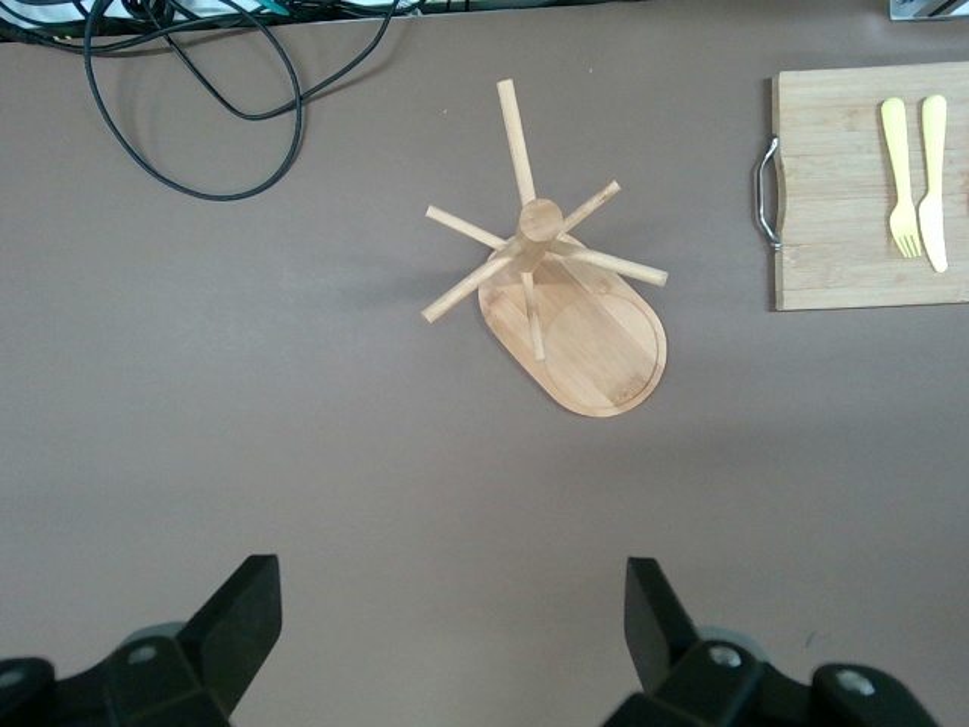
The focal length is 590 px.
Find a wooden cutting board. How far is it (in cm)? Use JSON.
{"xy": [869, 188], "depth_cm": 59.0}
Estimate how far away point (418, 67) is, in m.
0.605
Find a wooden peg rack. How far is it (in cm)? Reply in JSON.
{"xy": [570, 302], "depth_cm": 60.7}
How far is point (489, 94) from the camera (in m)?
0.606
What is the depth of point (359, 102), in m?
0.608
